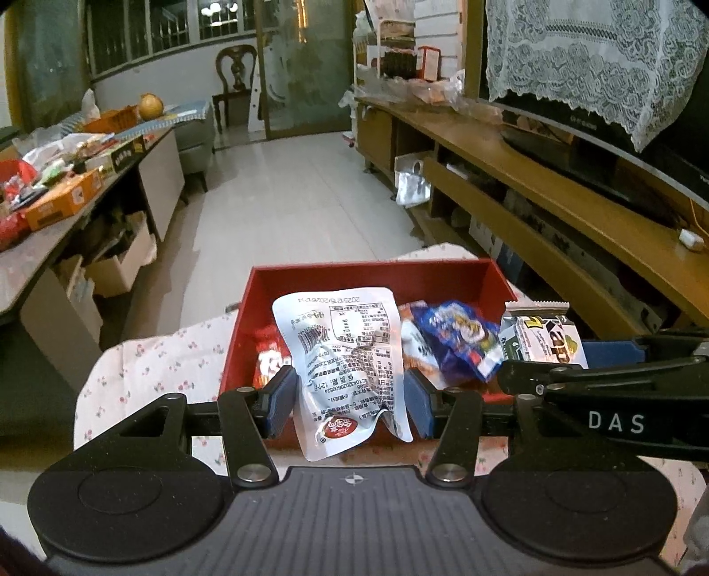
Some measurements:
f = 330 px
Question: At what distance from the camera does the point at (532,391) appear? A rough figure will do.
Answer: Depth: 0.13 metres.

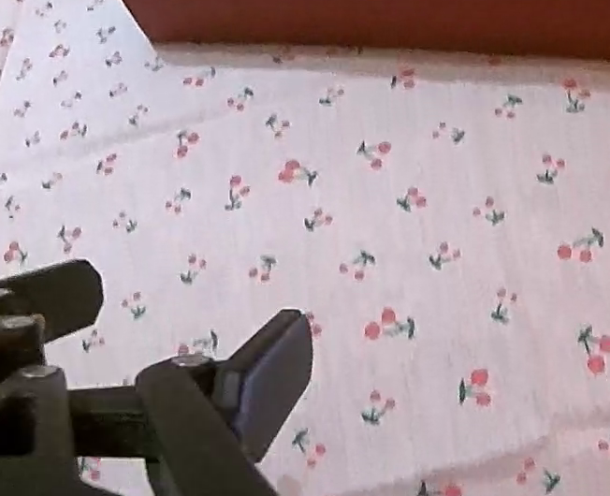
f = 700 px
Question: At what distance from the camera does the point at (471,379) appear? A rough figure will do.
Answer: Depth: 0.24 metres.

